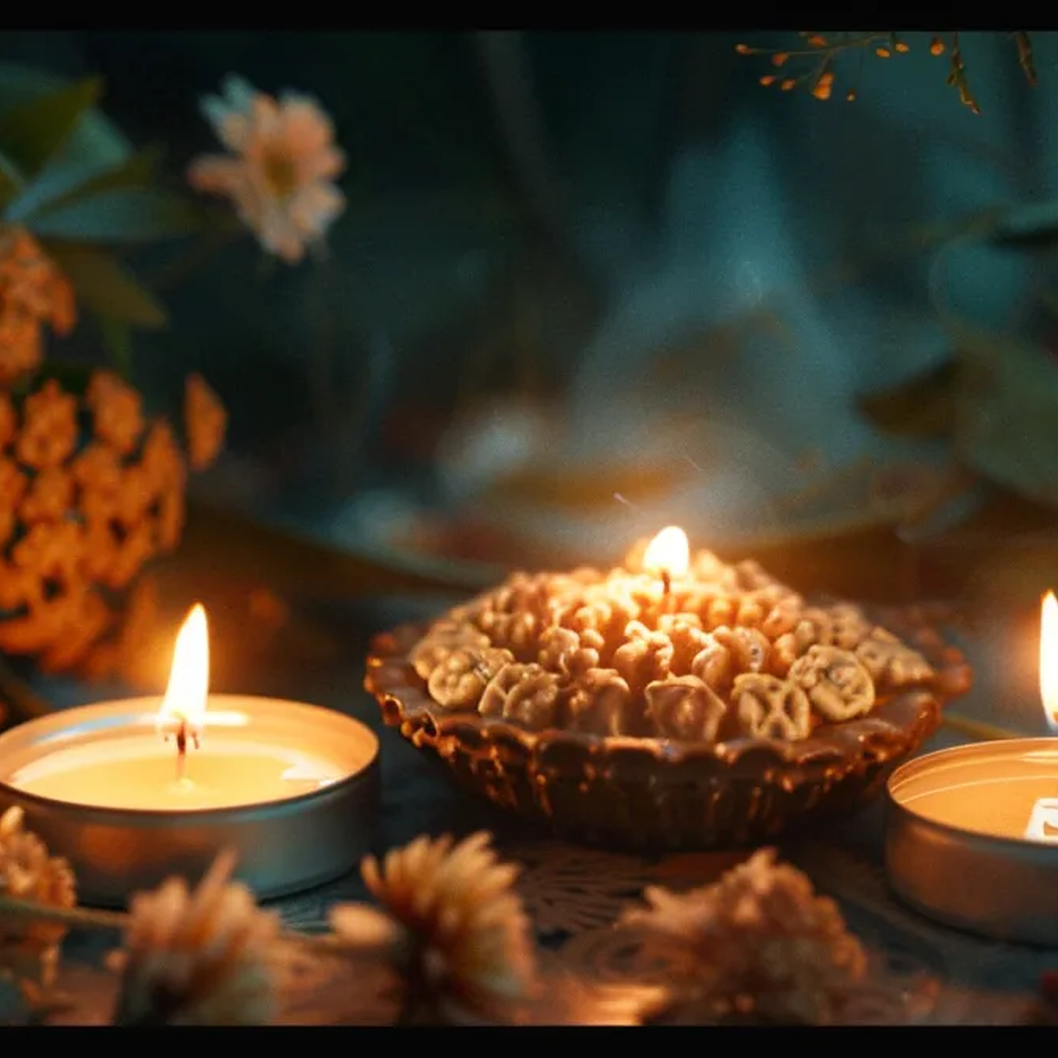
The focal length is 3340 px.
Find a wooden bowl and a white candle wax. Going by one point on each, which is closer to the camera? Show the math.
Wooden bowl: at (668, 769), depth ≈ 33.0 cm
White candle wax: at (199, 772), depth ≈ 36.4 cm
Depths: 33.0 < 36.4
Answer: wooden bowl
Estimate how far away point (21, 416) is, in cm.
39.3
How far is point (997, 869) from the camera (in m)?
0.318
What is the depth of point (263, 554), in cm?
44.4
